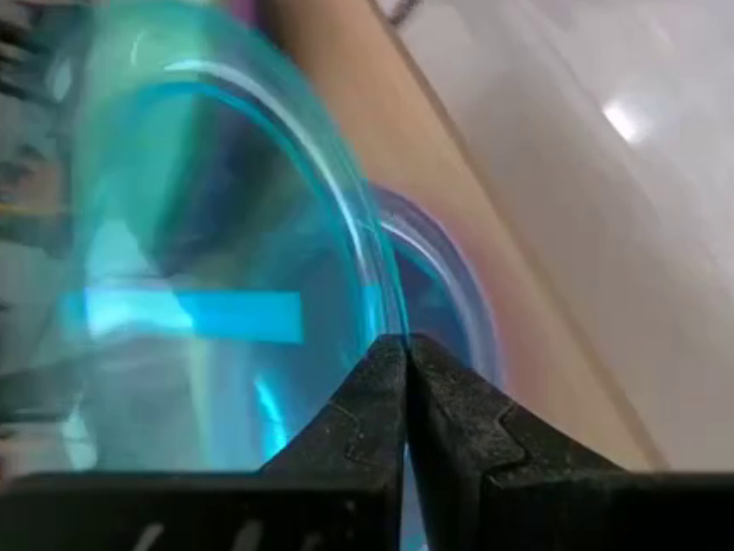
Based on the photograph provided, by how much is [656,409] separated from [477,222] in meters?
0.152

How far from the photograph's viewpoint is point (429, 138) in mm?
190

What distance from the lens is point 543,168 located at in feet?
1.025

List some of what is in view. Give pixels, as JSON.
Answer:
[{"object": "purple plate", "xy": [460, 292]}]

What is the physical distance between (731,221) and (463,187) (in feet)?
0.479

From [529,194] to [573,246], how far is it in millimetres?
42

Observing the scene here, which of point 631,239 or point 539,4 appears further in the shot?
point 539,4

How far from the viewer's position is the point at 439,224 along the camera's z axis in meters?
0.178

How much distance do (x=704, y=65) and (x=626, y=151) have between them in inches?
1.97

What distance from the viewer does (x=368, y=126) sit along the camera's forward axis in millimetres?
210

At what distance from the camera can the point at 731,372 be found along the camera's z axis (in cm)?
23.6

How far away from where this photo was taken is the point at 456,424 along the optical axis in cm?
7.0

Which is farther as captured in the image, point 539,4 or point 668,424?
point 539,4

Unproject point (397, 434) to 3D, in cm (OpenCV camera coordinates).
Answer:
(0.4, 1.9, 6.7)

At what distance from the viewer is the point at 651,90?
27.4 centimetres

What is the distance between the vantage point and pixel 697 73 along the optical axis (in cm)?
26.0

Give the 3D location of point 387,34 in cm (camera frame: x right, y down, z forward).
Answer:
(0.8, -9.4, 21.2)

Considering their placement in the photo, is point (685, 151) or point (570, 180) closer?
point (685, 151)
